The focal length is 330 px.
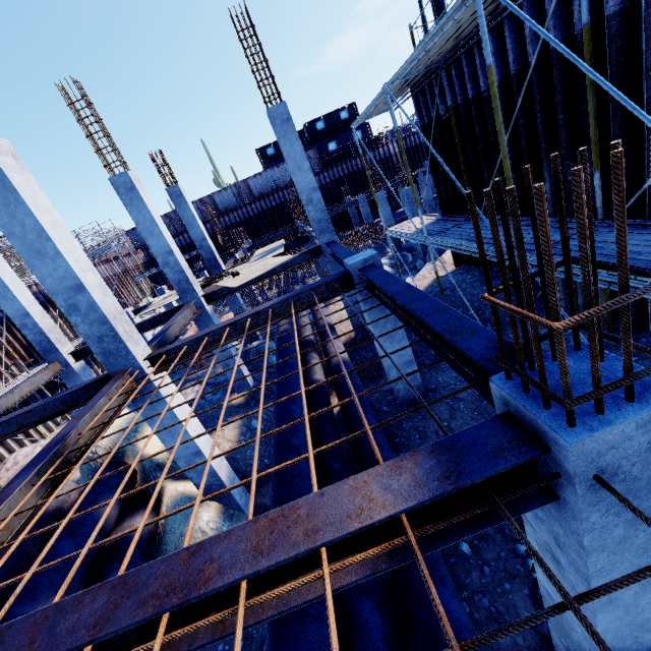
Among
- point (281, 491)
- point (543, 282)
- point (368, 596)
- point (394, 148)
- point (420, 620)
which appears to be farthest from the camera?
point (394, 148)

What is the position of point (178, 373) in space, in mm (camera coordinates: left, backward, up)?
(7585, -16797, -2493)

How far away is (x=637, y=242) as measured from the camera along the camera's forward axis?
15.3 feet

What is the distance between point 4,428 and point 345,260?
7.69 m

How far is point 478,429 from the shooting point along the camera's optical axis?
1.88m

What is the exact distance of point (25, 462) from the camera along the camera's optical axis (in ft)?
41.7

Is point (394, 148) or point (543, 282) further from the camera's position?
point (394, 148)

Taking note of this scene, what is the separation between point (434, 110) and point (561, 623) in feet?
35.5

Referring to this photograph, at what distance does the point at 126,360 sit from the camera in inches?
243

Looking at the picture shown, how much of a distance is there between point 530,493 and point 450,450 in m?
0.50

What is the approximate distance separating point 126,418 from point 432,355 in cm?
862

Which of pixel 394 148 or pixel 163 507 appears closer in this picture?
pixel 163 507

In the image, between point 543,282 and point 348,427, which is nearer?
point 543,282

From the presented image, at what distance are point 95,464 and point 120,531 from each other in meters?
2.06

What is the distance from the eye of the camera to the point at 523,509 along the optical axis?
1.76m

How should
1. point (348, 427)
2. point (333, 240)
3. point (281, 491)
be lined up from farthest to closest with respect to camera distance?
point (333, 240) > point (348, 427) > point (281, 491)

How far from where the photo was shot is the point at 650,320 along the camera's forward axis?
5.73m

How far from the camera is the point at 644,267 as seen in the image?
4.06 m

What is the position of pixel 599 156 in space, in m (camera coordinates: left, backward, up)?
(-4.61, -5.47, 2.85)

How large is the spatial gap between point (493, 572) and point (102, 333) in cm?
721

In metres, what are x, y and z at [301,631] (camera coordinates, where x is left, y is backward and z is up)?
(0.23, -3.13, -2.94)

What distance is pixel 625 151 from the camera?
16.5ft

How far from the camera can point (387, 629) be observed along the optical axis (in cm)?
359
